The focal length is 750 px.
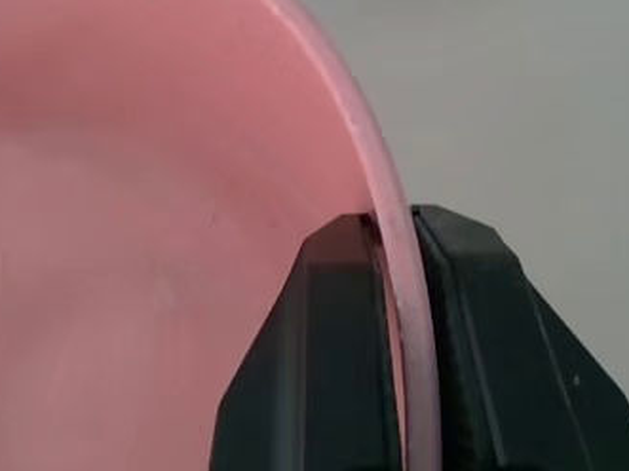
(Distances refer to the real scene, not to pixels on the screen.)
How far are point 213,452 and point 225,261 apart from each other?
6.4cm

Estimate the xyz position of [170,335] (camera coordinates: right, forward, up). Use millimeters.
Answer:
(-24, 127, -16)

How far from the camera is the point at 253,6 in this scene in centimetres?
8.5

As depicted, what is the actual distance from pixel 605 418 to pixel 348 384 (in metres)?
0.021

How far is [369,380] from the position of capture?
6.4cm

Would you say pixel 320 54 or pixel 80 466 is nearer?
pixel 320 54

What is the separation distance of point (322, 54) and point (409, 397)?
0.123ft

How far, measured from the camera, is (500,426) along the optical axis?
0.203ft

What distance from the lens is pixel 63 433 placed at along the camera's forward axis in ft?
0.434

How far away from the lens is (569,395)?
0.064m

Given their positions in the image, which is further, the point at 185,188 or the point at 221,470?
the point at 185,188

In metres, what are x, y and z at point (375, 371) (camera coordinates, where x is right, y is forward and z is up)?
(0.005, 0.065, -0.011)

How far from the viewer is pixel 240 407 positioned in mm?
64

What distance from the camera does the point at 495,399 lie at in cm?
6.3

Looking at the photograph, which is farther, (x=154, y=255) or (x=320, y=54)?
(x=154, y=255)

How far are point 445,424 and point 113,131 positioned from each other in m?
0.084

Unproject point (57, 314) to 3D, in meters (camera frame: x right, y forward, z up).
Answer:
(-0.046, 0.135, -0.014)

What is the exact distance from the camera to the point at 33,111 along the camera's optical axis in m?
0.132

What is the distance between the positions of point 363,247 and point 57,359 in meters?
0.079

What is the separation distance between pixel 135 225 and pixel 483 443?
8.5 cm

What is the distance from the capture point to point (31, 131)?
0.134m
